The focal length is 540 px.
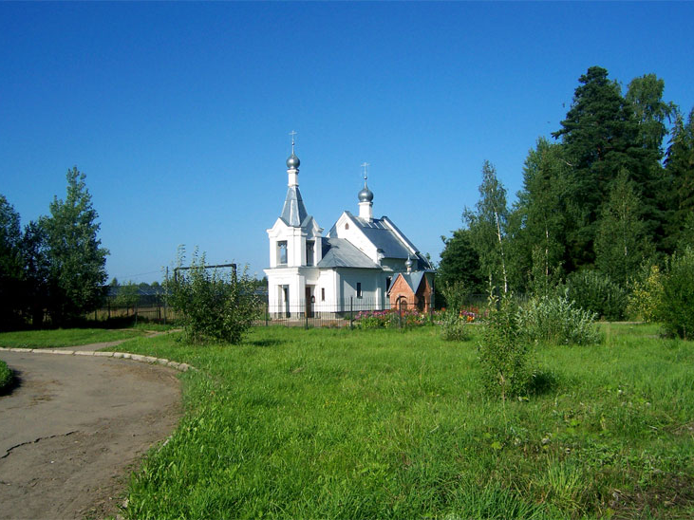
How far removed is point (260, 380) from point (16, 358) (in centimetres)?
1063

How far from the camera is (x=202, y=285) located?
15.8 m

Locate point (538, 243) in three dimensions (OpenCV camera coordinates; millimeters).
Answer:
(13061, -1127, 37059)

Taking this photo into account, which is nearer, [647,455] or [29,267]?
[647,455]

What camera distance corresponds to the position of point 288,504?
180 inches

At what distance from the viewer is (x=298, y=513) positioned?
14.4 feet

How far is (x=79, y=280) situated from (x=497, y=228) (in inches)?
1037

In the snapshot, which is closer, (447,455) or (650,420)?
(447,455)

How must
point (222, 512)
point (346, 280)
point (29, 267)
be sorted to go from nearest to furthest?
point (222, 512) < point (29, 267) < point (346, 280)

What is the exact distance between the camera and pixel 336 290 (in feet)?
121

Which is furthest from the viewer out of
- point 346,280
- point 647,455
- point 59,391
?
point 346,280

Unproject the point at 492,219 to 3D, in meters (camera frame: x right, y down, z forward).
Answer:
(10.18, -2.82, 38.11)

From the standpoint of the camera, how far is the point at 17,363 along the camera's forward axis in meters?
14.6

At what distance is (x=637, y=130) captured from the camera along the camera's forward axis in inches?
1549

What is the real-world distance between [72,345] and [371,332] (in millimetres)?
11220

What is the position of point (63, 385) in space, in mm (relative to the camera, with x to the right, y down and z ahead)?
(-5742, 2546, 10959)

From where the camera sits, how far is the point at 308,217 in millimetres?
37364

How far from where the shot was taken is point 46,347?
19.2 meters

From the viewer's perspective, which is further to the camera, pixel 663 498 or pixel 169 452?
pixel 169 452

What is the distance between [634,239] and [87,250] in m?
31.8

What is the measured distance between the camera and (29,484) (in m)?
5.34

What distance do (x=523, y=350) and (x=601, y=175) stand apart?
36703mm

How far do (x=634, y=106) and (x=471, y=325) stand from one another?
3162 centimetres
